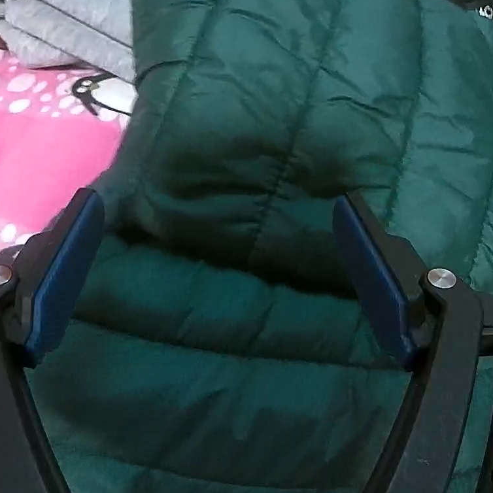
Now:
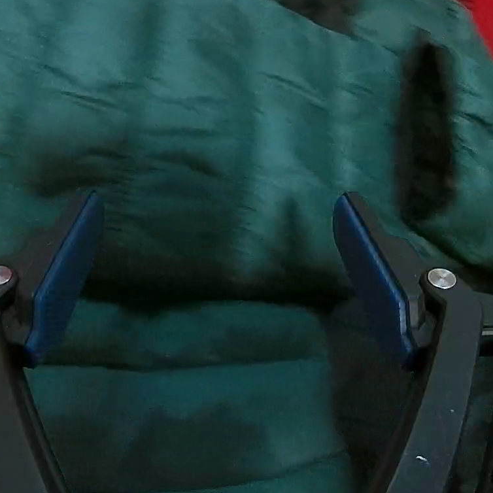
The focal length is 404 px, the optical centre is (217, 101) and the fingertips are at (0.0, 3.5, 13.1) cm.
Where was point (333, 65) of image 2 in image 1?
out of view
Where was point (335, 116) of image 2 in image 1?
out of view
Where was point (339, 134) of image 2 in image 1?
out of view
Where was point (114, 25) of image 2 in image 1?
[388, 38]
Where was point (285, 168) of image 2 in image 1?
out of view
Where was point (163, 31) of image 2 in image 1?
[429, 48]
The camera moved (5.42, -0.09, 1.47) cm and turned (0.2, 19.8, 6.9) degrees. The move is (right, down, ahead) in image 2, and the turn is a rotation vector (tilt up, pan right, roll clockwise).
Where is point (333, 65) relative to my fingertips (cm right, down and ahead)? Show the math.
Same point in image 1: out of view, so can't triangulate
Depth ≈ 19.1 cm
Right of the camera ≈ 5.6 cm
Down from the camera ≈ -1.8 cm
Offset = (right, down, depth) − fingertips = (5.6, -1.8, 19.1) − (0.0, 3.5, 13.1) = (5.6, -5.3, 6.0) cm
Between the fingers? no
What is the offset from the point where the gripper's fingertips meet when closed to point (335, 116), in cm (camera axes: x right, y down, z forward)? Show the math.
Same point in image 1: out of view, so can't triangulate
Depth ≈ 17.8 cm
Right of the camera ≈ 5.4 cm
Down from the camera ≈ 0.7 cm
Offset = (right, down, depth) − fingertips = (5.4, 0.7, 17.8) − (0.0, 3.5, 13.1) = (5.4, -2.8, 4.7) cm
Between the fingers? no
